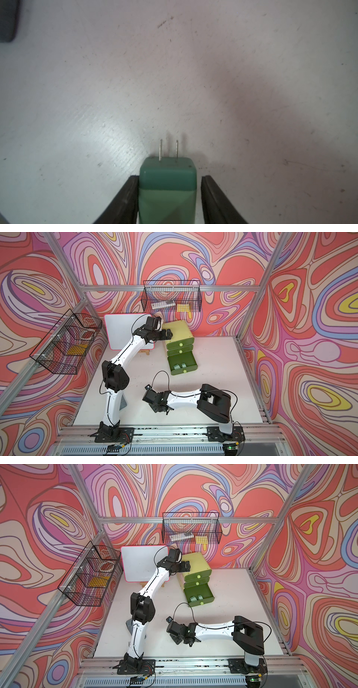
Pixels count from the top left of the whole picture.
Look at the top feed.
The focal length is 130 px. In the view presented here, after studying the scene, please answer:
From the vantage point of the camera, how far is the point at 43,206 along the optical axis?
0.105 metres

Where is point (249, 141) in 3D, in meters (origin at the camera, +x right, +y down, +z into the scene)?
(0.068, 0.025, 0.113)

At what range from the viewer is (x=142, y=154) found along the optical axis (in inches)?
4.27

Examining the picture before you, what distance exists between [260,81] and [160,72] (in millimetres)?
93

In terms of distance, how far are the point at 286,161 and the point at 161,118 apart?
118mm

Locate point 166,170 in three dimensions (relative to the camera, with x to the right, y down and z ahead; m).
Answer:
(-0.005, 0.036, 0.081)

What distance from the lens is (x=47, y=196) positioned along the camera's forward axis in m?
0.106

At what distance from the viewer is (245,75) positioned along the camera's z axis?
0.382 feet

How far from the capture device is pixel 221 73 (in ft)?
0.380

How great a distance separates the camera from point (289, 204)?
0.362ft

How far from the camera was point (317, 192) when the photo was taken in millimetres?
112

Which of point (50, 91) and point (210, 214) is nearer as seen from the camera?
point (210, 214)

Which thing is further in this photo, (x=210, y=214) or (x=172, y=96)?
(x=172, y=96)

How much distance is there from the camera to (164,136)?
11.0 centimetres

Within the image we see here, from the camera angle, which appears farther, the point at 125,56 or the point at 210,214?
the point at 125,56

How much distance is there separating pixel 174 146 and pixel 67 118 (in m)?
0.096

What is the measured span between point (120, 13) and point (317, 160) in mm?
219

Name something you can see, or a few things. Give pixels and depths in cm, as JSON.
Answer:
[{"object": "mint green plug", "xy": [167, 193], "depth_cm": 7.8}]
